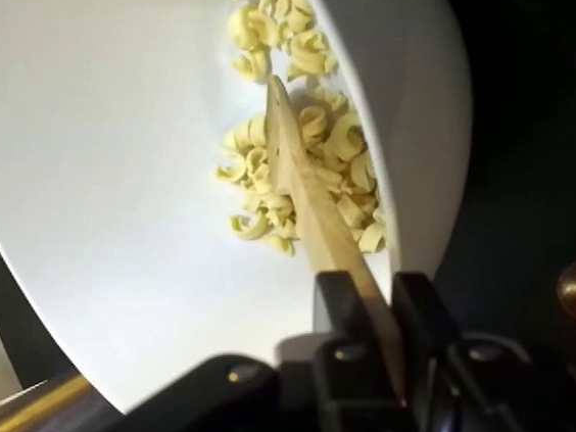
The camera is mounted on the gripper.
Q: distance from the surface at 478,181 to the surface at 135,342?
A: The distance is about 197mm.
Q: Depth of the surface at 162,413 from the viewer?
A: Roughly 110mm from the viewpoint.
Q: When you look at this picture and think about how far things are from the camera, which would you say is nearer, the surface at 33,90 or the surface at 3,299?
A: It's the surface at 33,90.
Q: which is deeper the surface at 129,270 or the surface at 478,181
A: The surface at 129,270, I'd say.
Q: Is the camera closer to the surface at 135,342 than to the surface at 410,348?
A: no
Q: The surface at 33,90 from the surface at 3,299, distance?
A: approx 568mm
